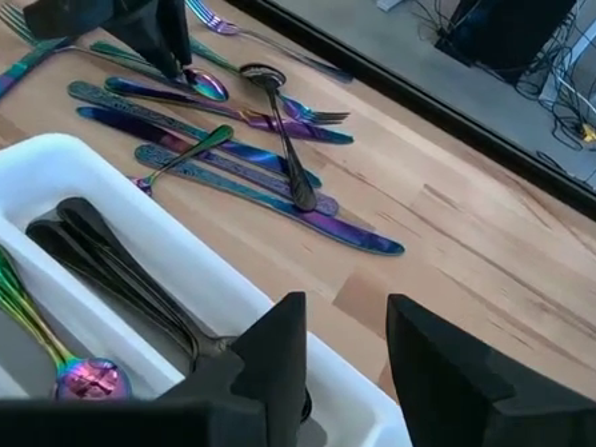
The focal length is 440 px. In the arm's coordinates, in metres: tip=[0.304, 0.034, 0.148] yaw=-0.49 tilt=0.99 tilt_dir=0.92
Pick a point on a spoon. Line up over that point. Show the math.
Spoon: pixel (262, 74)
Spot straight below the gripper: (256, 436)
Error right in the picture: about -0.019 m
Error up in the picture: about 0.337 m
Picture right, in the arm's axes = (cos(yaw), sin(yaw)) = (cos(-0.49), sin(-0.49)) = (0.882, -0.471)
Picture up, in the arm's axes = (-sin(yaw), cos(yaw)) = (0.471, 0.882)
Move = error right * picture right + error up * picture up = -0.019 * (0.882, -0.471) + 0.337 * (0.471, 0.882) = (0.142, 0.306) m
New position = tip + move = (0.304, 0.034) + (0.142, 0.306) = (0.446, 0.340) m
Length of the move = sqrt(0.142^2 + 0.306^2) = 0.337 m
Lined up before moving (within 0.02 m)? 0.337 >= 0.02, so no
